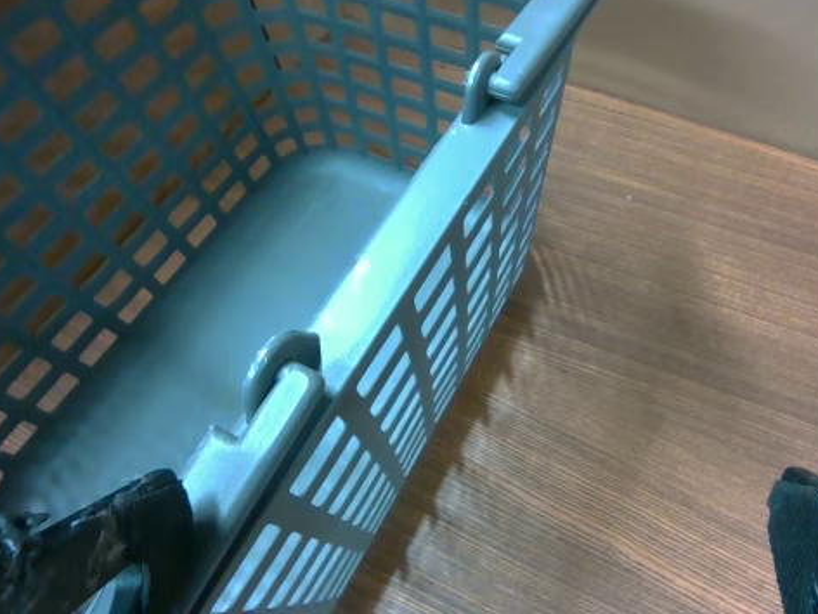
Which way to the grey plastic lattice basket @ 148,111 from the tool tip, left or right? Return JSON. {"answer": "left"}
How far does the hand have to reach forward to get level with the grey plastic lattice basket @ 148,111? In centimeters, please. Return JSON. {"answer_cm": 29.5}
